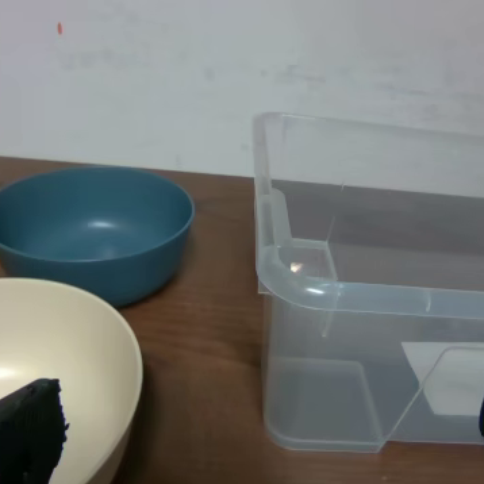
Query: Looking at the picture, are the fingertips to the right or to the left of the dark blue round bowl at (85, 225)?
Result: right
Query: Hey, if I nudge the gripper 17 cm forward, are the fingertips going to end up past the dark blue round bowl at (85, 225)?
Result: no
